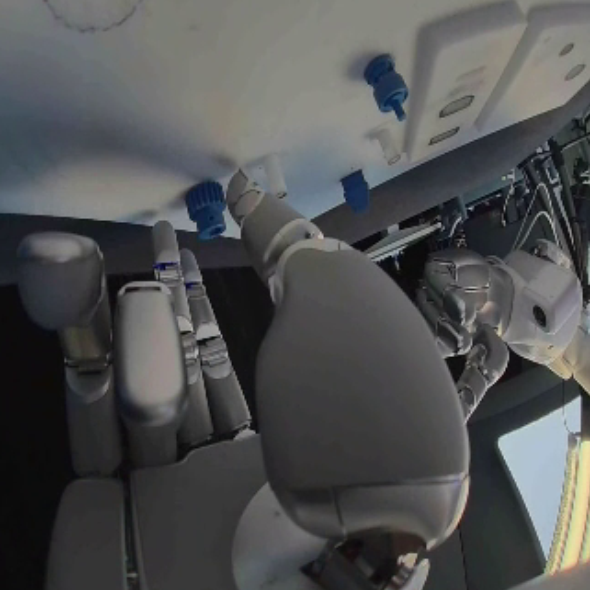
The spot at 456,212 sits 45 in from the camera.
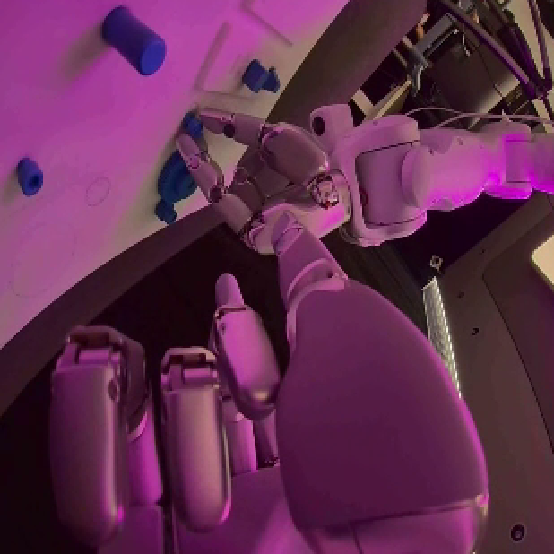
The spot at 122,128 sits 6 in from the camera.
